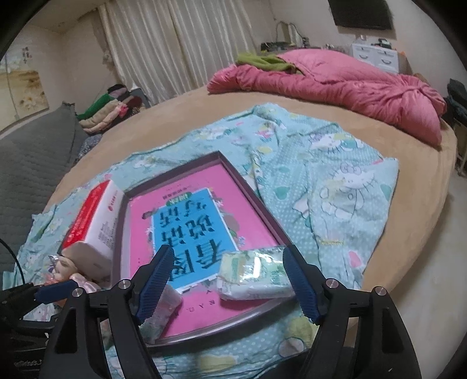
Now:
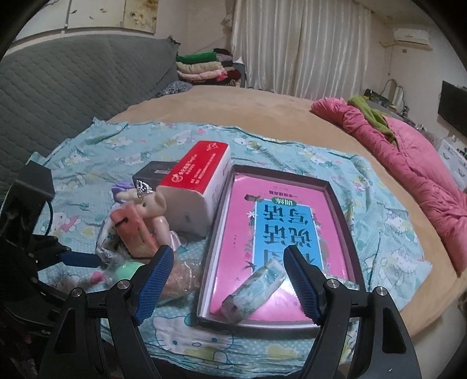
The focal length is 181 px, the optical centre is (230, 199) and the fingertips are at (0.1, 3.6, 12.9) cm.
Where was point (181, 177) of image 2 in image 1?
[72, 235]
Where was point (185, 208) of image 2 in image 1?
[87, 258]
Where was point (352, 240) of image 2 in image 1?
[259, 195]
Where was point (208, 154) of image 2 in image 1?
[93, 200]
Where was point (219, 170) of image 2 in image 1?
[103, 209]
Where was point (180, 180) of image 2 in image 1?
[72, 237]
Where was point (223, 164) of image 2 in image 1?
[106, 201]
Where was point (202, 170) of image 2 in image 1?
[85, 219]
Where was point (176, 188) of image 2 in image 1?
[69, 246]
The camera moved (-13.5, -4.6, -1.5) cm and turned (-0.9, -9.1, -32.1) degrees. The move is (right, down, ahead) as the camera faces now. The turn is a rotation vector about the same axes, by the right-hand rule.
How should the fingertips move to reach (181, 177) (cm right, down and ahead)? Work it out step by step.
Match in image 1: (72, 235)
Lens distortion: too large to triangulate
Depth by eye ~ 24.9 cm
Right of the camera ~ -7.0 cm
Down from the camera ~ -3.1 cm
From the fingertips = (right, down, depth) - fingertips = (-7.0, -3.1, 24.9) - (0.1, 3.6, 12.9) = (-7.1, -6.7, 12.0) cm
Between the fingers? no
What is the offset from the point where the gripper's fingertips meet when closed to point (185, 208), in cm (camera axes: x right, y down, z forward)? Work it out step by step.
Match in image 1: (87, 258)
Lens distortion: too large to triangulate
Depth by eye ~ 24.7 cm
Right of the camera ~ -6.3 cm
Down from the camera ~ 1.2 cm
From the fingertips = (right, down, depth) - fingertips = (-6.3, 1.2, 24.7) - (0.1, 3.6, 12.9) = (-6.4, -2.4, 11.8) cm
Between the fingers? no
